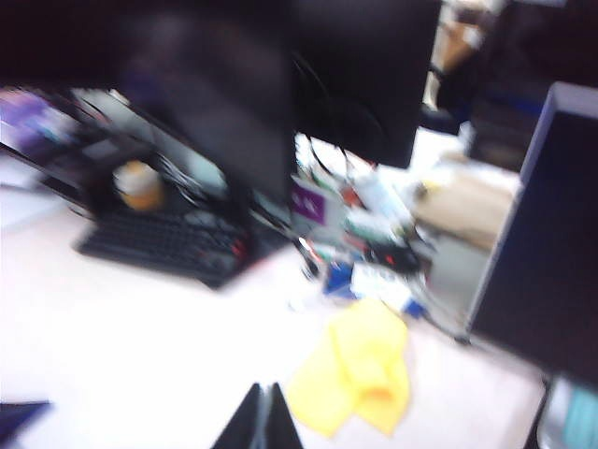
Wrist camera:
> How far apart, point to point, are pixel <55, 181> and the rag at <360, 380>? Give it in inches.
Straight line: 33.8in.
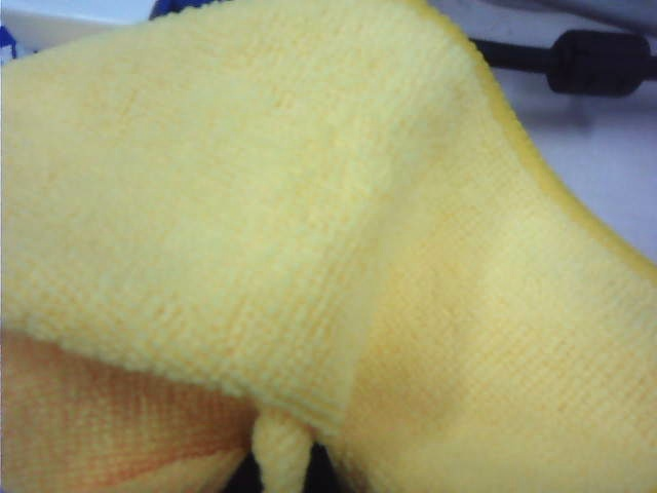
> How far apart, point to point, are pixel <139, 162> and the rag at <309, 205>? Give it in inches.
Straight line: 1.4in.
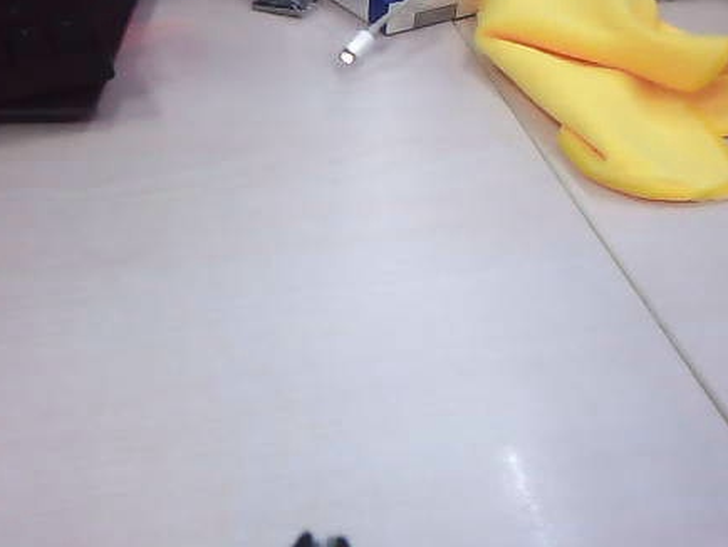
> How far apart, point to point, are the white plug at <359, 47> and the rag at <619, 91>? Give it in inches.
Straight line: 6.1in.
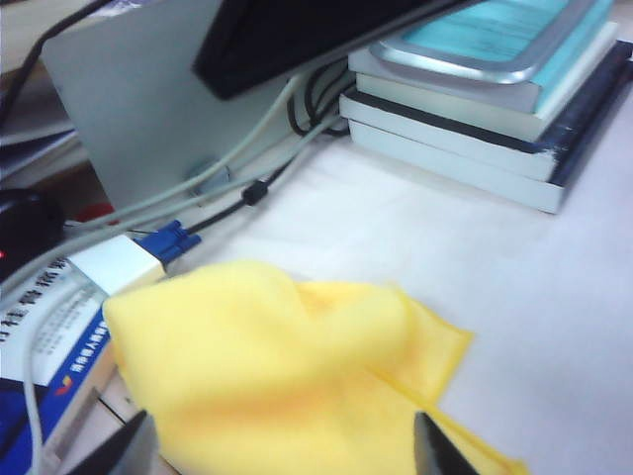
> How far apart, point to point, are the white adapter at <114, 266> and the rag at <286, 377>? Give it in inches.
Straight line: 6.0in.
